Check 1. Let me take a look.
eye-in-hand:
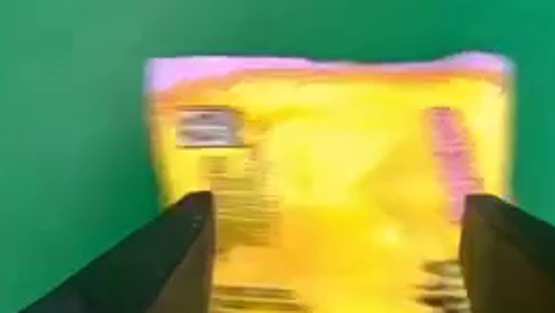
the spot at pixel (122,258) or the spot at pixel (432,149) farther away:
the spot at pixel (432,149)
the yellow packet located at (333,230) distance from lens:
147 mm
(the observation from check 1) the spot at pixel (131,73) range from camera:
154 mm
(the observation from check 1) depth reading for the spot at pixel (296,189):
145 mm
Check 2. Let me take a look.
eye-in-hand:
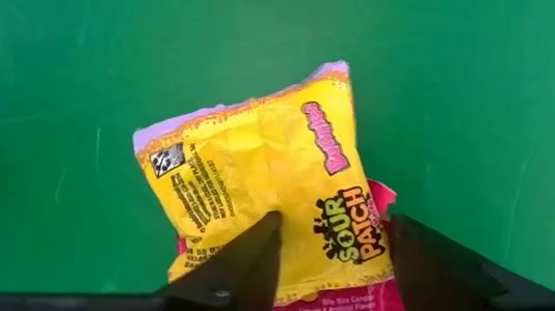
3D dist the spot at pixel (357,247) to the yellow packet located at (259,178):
36 mm
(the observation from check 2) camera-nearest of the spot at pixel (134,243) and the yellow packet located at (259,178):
the yellow packet located at (259,178)
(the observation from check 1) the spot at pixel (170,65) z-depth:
151 mm
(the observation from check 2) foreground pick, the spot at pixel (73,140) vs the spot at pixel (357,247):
the spot at pixel (357,247)
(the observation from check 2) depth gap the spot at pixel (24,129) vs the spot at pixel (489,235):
24 mm
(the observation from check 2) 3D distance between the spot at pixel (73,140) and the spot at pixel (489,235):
161 mm
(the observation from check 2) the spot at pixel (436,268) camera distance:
69 mm
